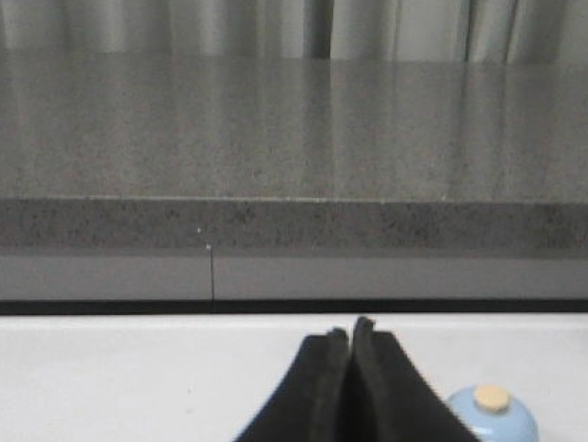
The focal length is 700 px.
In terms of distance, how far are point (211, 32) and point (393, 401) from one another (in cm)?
106.9

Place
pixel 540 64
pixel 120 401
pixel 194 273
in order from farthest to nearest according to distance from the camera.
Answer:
pixel 540 64 > pixel 194 273 > pixel 120 401

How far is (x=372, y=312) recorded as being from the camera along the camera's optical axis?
56.4cm

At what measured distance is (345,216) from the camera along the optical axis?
1.693 feet

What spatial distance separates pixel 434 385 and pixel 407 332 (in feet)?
0.218

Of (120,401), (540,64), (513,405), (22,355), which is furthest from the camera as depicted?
(540,64)

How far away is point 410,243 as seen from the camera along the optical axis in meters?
0.523

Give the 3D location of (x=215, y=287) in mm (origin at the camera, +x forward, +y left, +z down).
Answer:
(553, 61, 52)

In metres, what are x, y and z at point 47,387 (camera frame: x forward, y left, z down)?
(0.469, 0.158, 0.107)

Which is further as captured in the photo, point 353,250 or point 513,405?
point 353,250

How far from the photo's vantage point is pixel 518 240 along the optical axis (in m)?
0.521

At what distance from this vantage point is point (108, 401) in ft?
1.489

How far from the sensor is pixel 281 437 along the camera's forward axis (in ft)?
0.280

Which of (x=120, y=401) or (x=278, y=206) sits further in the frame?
(x=278, y=206)

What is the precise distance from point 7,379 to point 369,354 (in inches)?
16.71

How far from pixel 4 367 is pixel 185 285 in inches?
5.30

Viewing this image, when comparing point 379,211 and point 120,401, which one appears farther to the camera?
point 379,211

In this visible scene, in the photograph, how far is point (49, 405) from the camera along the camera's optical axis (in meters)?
0.450

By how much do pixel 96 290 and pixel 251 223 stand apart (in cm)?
13.6

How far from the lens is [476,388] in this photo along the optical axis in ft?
1.283

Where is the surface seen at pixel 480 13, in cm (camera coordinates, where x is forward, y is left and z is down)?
(108.4, -29.4, -32.7)

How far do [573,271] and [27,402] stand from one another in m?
0.403

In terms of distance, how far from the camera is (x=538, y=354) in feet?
1.640
